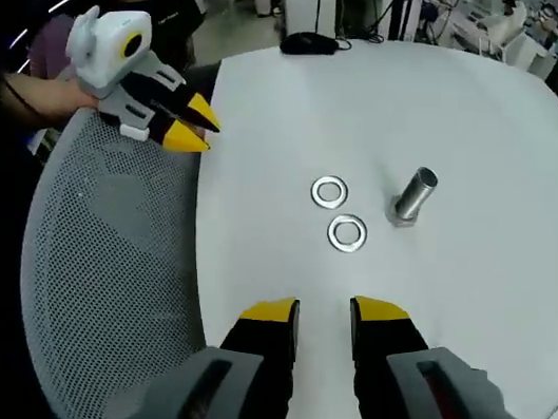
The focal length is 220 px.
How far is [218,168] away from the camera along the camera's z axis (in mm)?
255

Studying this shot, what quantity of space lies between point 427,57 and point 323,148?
1.220 ft

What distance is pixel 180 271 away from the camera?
0.23 m

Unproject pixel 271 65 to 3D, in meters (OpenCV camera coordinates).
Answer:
(-0.022, -0.257, 0.343)

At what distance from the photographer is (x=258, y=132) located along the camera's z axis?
0.27m

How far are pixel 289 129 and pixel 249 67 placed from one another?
202 millimetres

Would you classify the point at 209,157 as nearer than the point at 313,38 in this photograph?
Yes

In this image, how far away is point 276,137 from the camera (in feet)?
0.85

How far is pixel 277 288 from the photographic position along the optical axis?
0.19 m

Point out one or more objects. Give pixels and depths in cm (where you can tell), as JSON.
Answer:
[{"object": "white round table", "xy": [513, 223]}, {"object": "upright grey threaded stud", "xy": [416, 196], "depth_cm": 14.7}]

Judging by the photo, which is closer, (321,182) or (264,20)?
(321,182)

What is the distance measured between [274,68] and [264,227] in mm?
292

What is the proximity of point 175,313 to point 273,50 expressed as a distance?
1.568 ft

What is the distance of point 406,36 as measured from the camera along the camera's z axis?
130.6cm

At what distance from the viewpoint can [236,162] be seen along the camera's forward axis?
0.26 metres

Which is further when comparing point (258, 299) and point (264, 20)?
point (264, 20)

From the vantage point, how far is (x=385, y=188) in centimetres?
20.9

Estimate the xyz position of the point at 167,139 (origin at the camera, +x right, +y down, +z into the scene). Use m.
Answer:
(-0.109, -0.064, 0.187)
